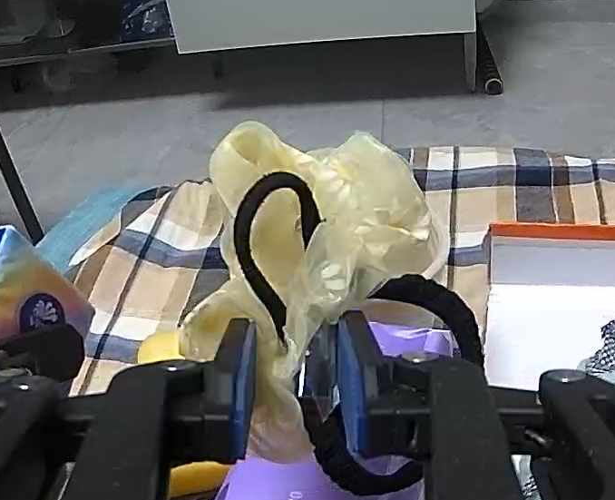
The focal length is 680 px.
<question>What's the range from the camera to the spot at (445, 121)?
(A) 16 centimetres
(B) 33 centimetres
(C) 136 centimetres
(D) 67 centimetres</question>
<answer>(C)</answer>
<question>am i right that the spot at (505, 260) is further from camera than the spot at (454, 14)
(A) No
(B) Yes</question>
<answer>(A)</answer>
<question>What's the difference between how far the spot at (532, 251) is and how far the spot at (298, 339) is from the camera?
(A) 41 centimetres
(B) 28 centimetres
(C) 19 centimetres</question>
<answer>(B)</answer>
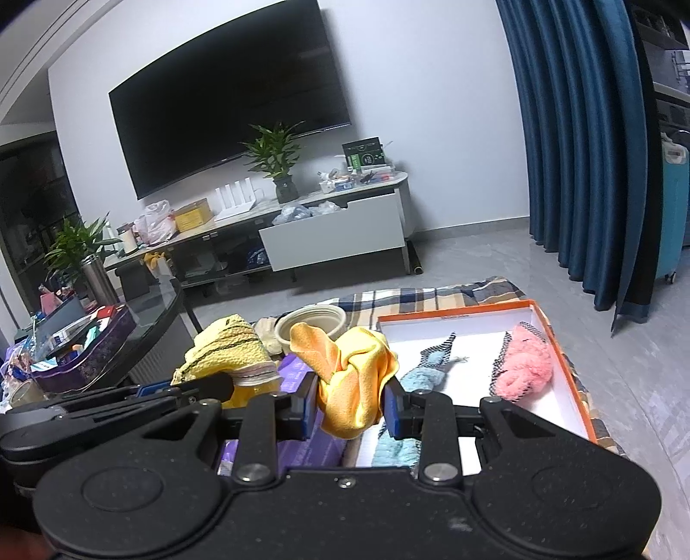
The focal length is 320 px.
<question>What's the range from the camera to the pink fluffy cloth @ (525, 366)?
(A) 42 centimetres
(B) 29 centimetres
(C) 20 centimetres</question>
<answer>(B)</answer>
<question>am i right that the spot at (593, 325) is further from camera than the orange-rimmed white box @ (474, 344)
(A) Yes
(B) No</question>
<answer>(A)</answer>
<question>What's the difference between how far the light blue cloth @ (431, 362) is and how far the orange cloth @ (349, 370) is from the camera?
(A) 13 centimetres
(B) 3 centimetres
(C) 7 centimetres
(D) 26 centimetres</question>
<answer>(D)</answer>
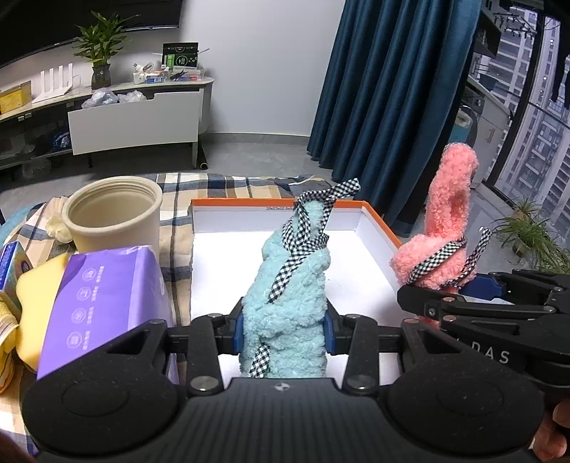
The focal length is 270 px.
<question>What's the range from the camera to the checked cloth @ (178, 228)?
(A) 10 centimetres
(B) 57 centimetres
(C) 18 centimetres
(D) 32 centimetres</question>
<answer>(D)</answer>
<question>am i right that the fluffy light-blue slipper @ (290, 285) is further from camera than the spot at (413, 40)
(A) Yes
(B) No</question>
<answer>(B)</answer>
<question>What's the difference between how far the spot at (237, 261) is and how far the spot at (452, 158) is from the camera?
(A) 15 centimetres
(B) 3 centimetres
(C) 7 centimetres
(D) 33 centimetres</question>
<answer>(A)</answer>
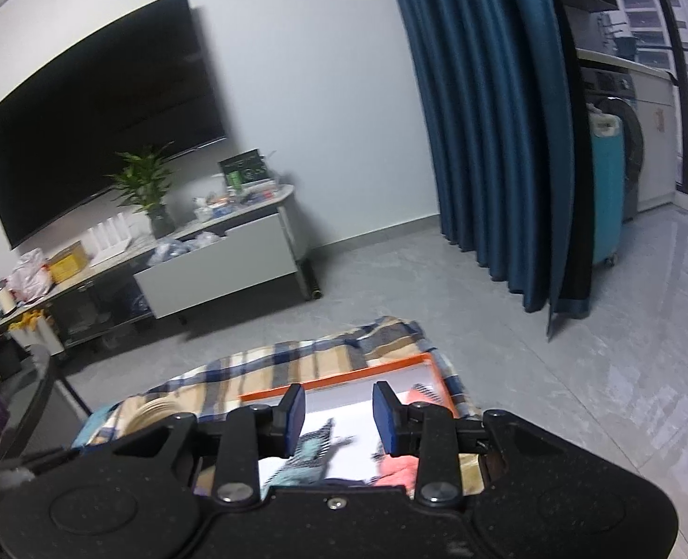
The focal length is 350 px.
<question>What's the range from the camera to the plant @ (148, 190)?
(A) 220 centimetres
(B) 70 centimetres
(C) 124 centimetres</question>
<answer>(C)</answer>
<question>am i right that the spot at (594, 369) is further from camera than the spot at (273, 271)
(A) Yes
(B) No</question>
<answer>(B)</answer>
